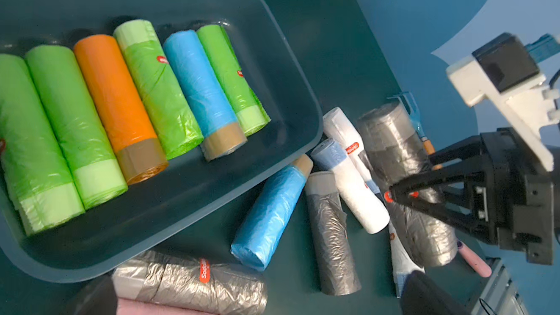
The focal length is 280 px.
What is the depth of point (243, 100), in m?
0.352
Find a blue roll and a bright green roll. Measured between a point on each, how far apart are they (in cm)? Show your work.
Blue roll: at (257, 238), depth ≈ 31.1 cm
Bright green roll: at (212, 35), depth ≈ 36.3 cm
Gap across the image ≈ 22.8 cm
Depth gap = 36.3 − 31.1 = 5.2 cm
Total distance = √(gap across the image² + depth gap²) = √(22.8² + 5.2²) = 23.4 cm
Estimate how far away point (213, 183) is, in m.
0.337
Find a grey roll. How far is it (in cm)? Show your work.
Location: (328, 216)
Edge pixels: (312, 237), (345, 230)
Size in pixels = √((345 − 312)² + (237 − 230)²) = 34 px
Physical size ≈ 4.5 cm
Depth = focal length × physical size / size in pixels = 280 × 4.5 / 34 = 37.1 cm
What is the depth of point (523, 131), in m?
0.198
